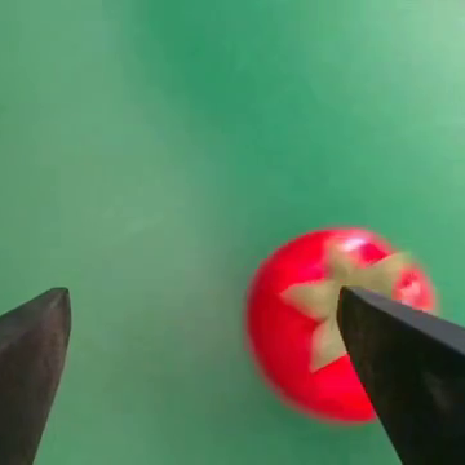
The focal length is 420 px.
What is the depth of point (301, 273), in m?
0.151
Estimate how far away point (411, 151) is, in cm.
22.0
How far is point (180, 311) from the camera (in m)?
0.213
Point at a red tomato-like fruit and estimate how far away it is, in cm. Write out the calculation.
Pixel: (332, 258)
Edges: (286, 398), (376, 235)
Apparent size = sqrt((376 - 286)**2 + (398 - 235)**2) = 186 px
True size ~ 7.0 cm
Distance from the camera = focal length * true size / apparent size = 420 * 7.0 / 186 = 15.8 cm
